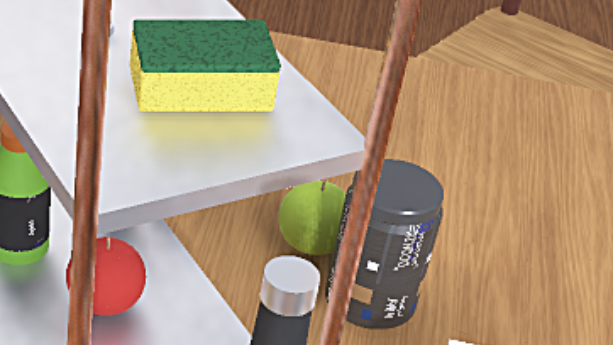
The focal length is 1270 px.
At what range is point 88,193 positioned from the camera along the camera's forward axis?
713 mm

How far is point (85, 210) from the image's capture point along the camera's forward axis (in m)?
0.720

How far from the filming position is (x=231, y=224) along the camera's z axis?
118.8 centimetres

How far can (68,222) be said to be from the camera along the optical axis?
112.8 cm

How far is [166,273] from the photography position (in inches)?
43.05

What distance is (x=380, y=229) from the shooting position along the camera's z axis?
1033 millimetres

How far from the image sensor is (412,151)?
4.358ft
